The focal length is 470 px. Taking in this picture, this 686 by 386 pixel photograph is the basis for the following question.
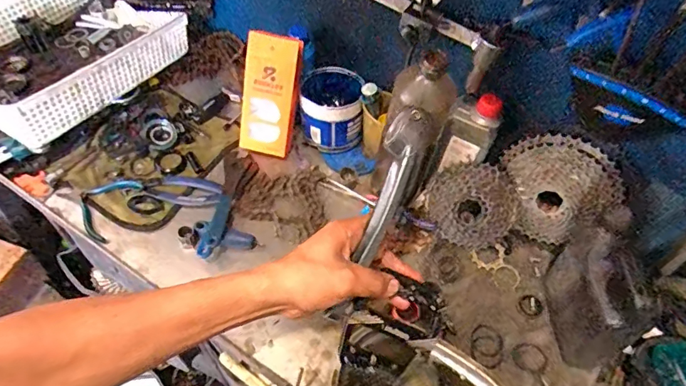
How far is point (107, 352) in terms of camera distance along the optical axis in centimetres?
36.6

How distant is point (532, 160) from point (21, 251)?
44.77 inches

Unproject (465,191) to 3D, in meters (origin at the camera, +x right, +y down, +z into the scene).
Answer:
(0.169, -0.002, 0.643)

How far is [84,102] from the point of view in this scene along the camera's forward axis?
0.676 m

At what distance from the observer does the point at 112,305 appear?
0.381 metres

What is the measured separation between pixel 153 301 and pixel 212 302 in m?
0.048

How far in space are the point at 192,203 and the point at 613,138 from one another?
22.49 inches

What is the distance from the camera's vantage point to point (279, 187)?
71.3 centimetres

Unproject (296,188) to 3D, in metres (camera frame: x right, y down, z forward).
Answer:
(-0.070, -0.006, 0.709)

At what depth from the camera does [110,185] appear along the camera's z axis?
0.691 meters

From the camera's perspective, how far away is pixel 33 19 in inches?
30.66

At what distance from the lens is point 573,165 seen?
1.957 feet

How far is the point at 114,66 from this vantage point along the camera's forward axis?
69.7 centimetres

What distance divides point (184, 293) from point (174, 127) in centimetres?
42.9

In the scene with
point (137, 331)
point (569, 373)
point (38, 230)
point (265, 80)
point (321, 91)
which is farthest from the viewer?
point (38, 230)

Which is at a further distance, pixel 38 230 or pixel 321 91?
pixel 38 230

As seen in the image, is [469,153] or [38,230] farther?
[38,230]

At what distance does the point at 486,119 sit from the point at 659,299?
1.008 ft

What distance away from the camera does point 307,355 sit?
1.916 ft

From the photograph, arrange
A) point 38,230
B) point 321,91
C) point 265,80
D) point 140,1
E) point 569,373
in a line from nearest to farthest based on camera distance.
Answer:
point 140,1, point 569,373, point 265,80, point 321,91, point 38,230

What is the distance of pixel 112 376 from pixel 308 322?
0.886ft

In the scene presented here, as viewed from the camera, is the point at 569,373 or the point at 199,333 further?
the point at 569,373

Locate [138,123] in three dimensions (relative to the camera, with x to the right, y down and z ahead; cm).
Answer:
(-32.8, -11.2, 74.8)
